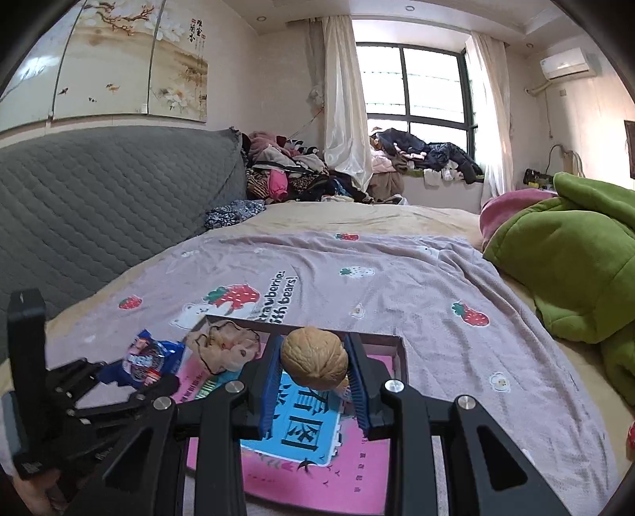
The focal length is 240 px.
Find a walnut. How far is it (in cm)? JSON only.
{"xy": [314, 363], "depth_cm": 9.5}
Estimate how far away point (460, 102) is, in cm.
222.4
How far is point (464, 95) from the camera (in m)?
2.135
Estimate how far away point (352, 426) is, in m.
0.223
